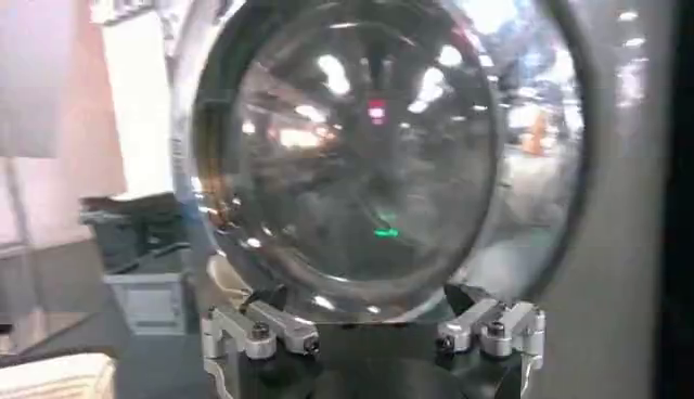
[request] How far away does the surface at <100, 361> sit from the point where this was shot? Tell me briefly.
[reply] Depth: 28.0 inches.
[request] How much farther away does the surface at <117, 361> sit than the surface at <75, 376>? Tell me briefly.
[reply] 15.9 inches, approximately.
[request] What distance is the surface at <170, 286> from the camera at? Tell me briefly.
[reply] That's 46.0 inches.
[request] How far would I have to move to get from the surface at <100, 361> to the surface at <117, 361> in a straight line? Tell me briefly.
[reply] My estimate is 18.5 inches.
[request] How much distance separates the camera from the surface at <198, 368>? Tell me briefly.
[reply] 40.1 inches.
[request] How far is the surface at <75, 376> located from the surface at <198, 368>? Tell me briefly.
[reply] Straight line: 14.4 inches.
